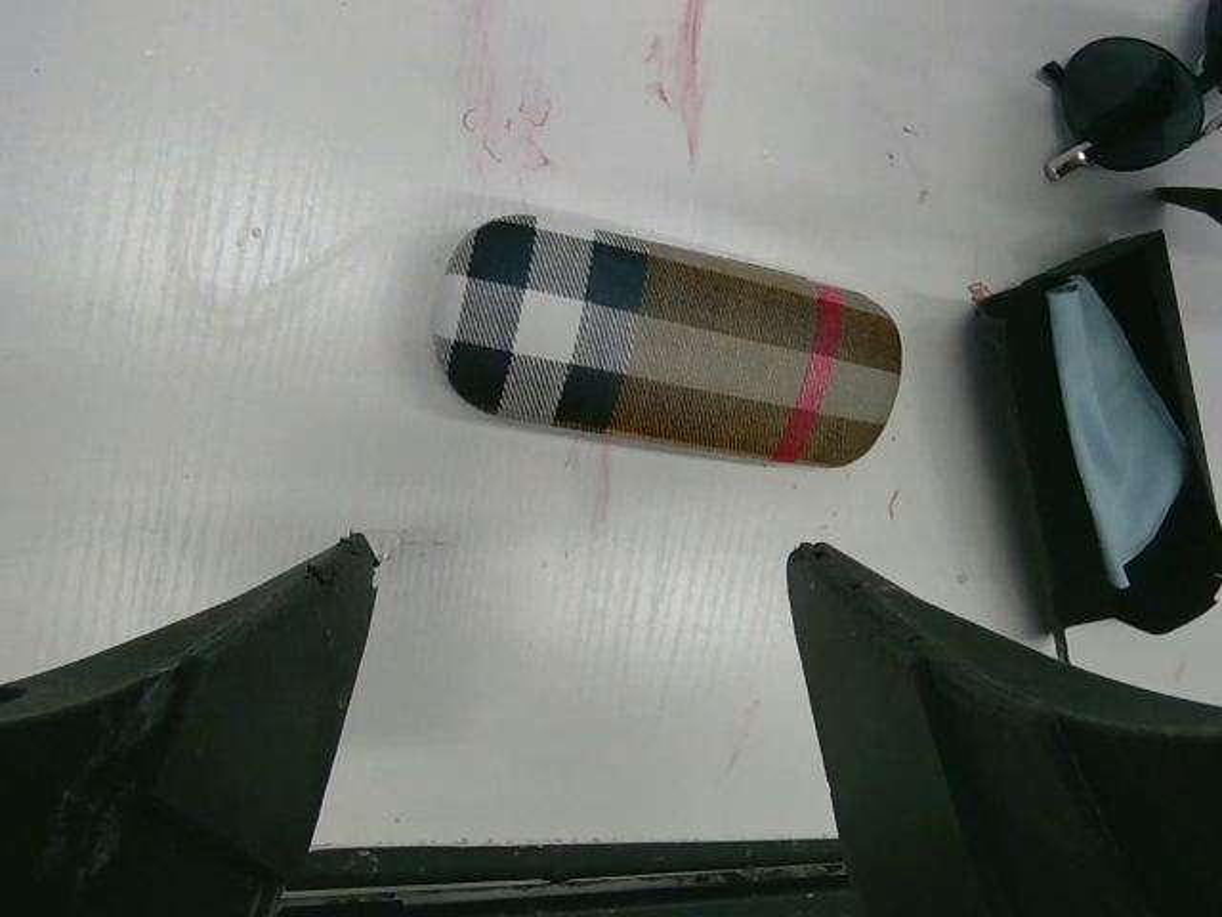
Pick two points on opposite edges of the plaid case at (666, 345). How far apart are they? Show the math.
Actual size ~ 5.7 cm
Edges: (649, 439), (685, 251)
Size in pixels = sqrt((685 - 649)**2 + (439 - 251)**2) = 191 px
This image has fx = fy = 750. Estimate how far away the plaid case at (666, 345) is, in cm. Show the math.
Depth = focal length * actual size / size in pixels = 750 * 5.7 / 191 = 22.4 cm
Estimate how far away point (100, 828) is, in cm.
7.0
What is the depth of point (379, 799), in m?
0.248
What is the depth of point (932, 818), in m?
0.086
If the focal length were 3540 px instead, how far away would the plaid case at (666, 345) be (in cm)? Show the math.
Depth = focal length * actual size / size in pixels = 3540 * 5.7 / 191 = 105.6 cm
